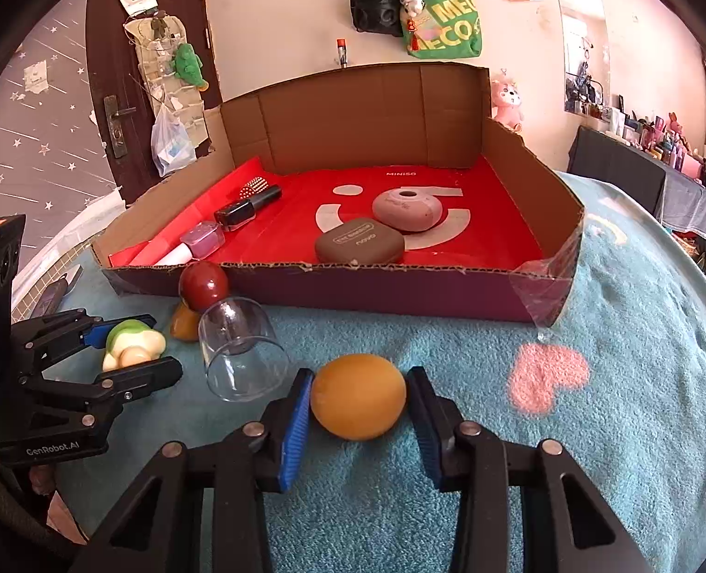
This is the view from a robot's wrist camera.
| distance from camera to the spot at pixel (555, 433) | 3.3 inches |
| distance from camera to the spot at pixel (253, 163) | 14.0 inches |
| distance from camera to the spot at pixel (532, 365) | 4.5 inches |
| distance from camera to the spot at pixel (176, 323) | 5.8 inches |
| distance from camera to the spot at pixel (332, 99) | 11.6 inches |
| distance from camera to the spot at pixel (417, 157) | 12.6 inches |
